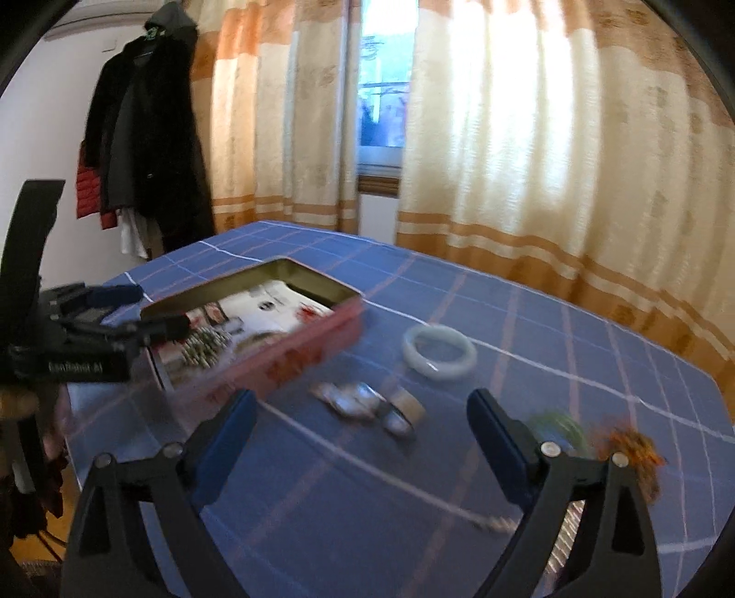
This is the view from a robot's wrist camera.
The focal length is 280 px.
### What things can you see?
I can see an open pink tin with small items in it, a pale ring-shaped bangle, a shiny metallic watch-like item, an orange-brown fuzzy item and a greenish item on a blue checked cloth, with another gripper, curtains, a window and hanging coats around it.

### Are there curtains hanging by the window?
Yes, there are curtains hanging by the window.

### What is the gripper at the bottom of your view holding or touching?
Nothing that I can clearly see.

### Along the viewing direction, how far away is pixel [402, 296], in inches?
14

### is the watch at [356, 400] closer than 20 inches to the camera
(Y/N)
Y

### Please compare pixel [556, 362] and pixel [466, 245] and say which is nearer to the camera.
pixel [556, 362]

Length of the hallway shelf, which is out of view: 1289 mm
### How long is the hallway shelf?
The hallway shelf is 1289 mm long.

